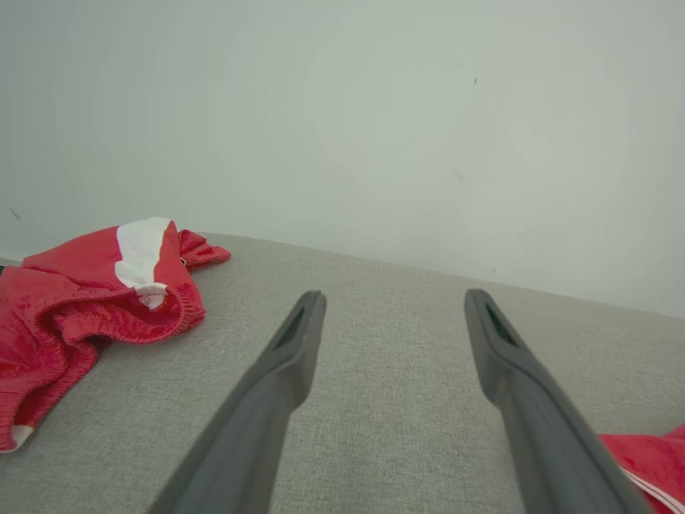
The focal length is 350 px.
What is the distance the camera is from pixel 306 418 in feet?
0.727

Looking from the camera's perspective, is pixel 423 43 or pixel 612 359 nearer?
pixel 612 359

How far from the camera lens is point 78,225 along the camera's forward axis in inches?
29.85

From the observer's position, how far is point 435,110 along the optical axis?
0.590 meters

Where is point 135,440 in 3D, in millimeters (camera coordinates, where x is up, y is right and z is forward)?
(-99, -112, 205)

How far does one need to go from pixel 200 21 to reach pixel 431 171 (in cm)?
44.8

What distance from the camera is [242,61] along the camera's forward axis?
59.0 cm

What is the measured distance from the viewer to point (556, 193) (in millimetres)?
630

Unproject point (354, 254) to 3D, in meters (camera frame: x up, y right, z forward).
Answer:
(0.005, 0.025, 0.729)

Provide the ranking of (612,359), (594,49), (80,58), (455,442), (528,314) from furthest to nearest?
(80,58) → (594,49) → (528,314) → (612,359) → (455,442)

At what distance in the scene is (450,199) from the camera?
65.8cm

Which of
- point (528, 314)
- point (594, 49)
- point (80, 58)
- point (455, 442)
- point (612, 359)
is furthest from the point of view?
point (80, 58)

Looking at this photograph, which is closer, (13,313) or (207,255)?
(13,313)

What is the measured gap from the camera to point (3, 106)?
25.96 inches

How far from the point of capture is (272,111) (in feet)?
2.035

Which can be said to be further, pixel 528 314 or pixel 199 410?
pixel 528 314

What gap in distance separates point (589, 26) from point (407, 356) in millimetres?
608

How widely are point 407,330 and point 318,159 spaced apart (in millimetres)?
430

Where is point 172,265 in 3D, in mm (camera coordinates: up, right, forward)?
(-7, -133, 295)

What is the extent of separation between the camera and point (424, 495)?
187 mm

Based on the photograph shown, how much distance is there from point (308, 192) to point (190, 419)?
51.3 centimetres

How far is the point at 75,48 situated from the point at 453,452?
790 mm

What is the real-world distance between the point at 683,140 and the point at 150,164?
0.980 m
